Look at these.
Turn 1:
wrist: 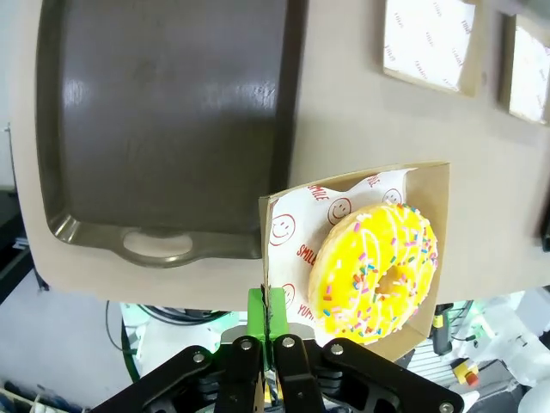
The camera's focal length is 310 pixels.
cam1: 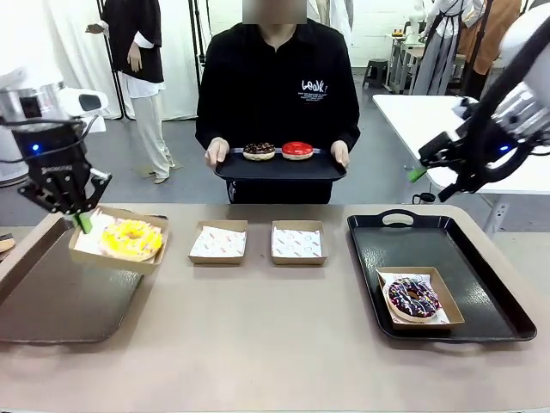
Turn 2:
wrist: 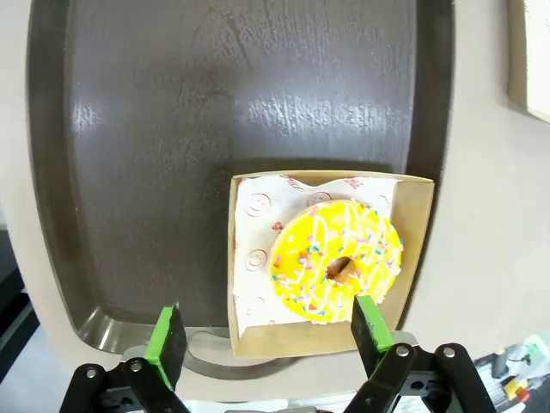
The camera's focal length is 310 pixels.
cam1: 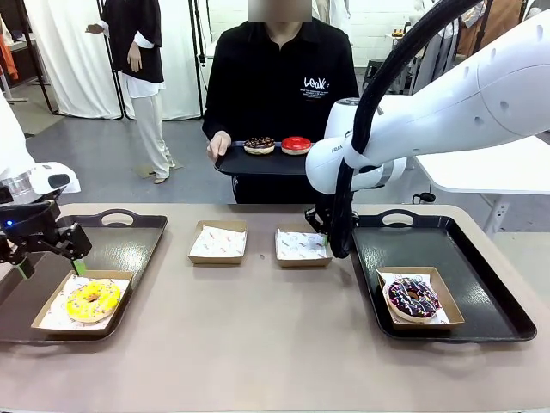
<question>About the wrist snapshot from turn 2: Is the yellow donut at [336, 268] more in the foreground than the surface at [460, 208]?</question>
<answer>yes</answer>
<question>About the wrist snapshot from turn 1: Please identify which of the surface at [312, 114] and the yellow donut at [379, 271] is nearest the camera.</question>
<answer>The yellow donut at [379, 271], it seems.</answer>
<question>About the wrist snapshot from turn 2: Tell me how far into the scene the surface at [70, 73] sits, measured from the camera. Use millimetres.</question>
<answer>Close to 171 millimeters.</answer>
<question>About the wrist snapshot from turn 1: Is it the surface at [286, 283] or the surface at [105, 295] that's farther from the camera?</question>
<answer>The surface at [105, 295] lies farther out.</answer>
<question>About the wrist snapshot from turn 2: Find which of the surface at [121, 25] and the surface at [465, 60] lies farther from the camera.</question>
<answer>The surface at [465, 60] is further away.</answer>
